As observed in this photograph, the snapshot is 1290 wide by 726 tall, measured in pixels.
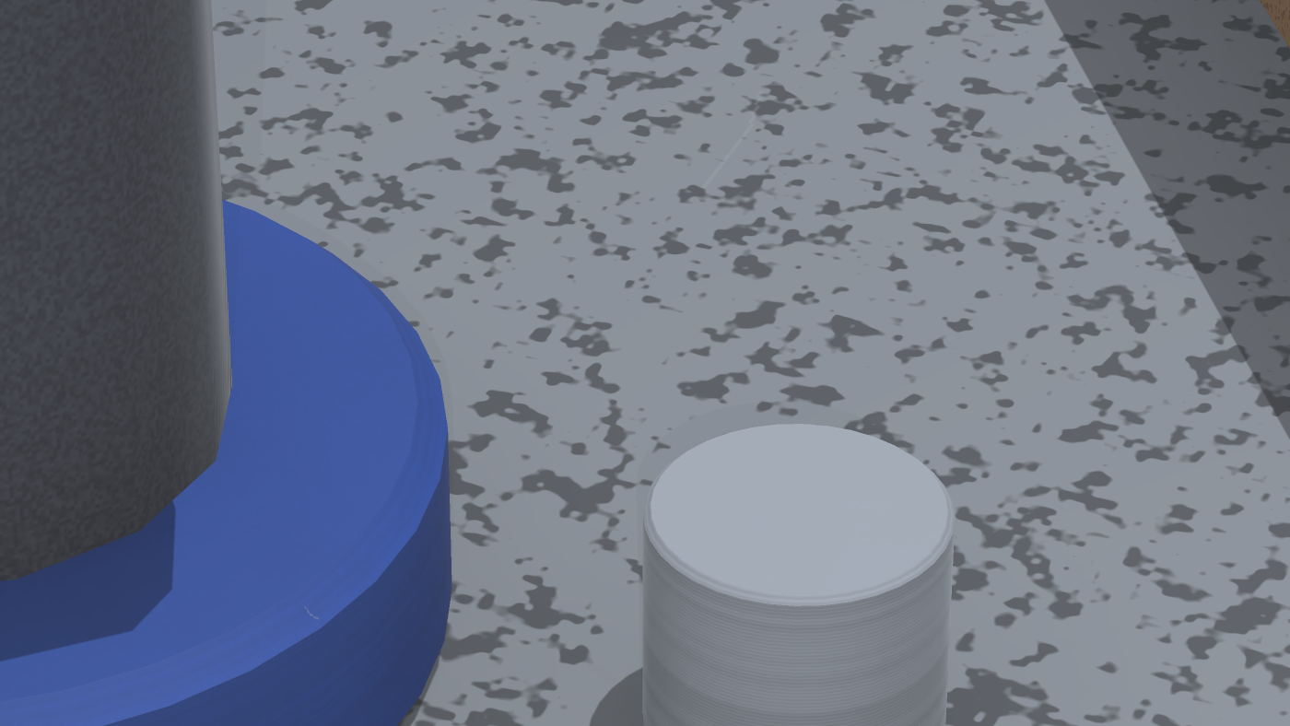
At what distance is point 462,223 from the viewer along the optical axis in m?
0.761

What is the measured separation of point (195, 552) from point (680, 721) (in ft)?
0.222

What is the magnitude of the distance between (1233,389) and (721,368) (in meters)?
0.077

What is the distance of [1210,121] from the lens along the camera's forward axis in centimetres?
78.7

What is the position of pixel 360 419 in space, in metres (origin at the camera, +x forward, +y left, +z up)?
(0.653, 0.038, -0.008)

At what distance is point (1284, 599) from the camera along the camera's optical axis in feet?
2.224

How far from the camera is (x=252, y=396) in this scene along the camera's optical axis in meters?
0.657

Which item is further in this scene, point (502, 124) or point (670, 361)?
point (502, 124)

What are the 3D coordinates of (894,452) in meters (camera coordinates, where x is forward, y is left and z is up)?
(0.645, -0.033, -0.012)

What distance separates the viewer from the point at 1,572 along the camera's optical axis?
62.1 centimetres

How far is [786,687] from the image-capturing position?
2.053ft

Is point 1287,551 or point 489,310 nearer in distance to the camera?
point 1287,551

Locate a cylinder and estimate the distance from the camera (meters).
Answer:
(796,583), 0.621 meters

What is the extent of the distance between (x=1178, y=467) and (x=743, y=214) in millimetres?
94

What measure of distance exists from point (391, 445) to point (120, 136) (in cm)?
6.9

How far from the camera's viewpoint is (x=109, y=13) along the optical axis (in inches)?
23.21

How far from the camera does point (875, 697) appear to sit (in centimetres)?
63.0
